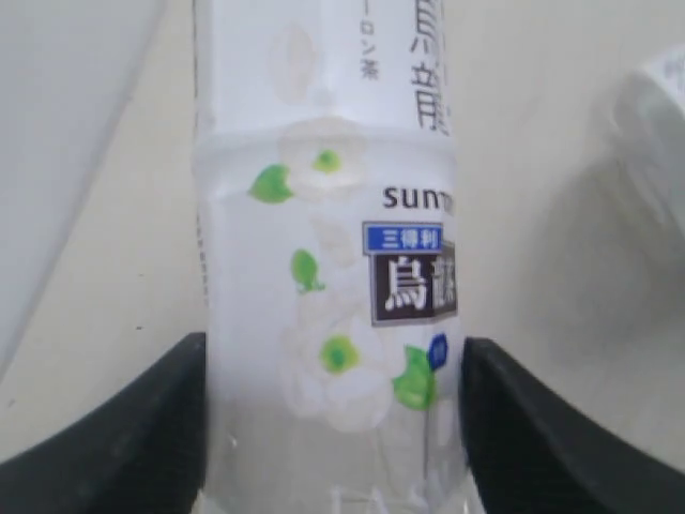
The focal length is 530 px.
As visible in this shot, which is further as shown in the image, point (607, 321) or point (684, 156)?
point (607, 321)

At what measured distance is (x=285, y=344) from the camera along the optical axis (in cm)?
9.6

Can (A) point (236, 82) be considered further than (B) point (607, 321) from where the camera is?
No

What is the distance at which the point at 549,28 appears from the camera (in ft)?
0.75

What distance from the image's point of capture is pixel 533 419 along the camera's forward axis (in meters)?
0.08

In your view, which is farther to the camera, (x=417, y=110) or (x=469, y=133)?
(x=469, y=133)

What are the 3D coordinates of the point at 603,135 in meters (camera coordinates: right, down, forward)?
(0.106, -0.040, 0.215)

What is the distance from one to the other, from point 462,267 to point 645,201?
74 mm

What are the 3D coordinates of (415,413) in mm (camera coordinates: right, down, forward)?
(14, 33, 97)

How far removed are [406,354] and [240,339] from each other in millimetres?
31

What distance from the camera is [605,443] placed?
0.08m

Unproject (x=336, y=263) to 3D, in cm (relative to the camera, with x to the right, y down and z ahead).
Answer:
(-0.1, 0.6, 9.7)

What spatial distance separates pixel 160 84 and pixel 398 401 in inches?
9.80

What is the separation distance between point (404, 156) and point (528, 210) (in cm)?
13.6

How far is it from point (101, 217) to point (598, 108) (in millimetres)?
250

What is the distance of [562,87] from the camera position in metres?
0.22

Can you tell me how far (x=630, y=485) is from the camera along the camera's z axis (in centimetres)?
6.5

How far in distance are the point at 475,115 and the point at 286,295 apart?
16.5cm

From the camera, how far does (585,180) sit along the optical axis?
215 millimetres

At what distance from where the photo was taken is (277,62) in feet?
0.34

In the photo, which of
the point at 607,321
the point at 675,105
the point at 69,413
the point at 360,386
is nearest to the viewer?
the point at 360,386

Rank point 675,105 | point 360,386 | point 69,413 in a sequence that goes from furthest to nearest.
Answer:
1. point 69,413
2. point 675,105
3. point 360,386

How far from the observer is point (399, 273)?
99 mm
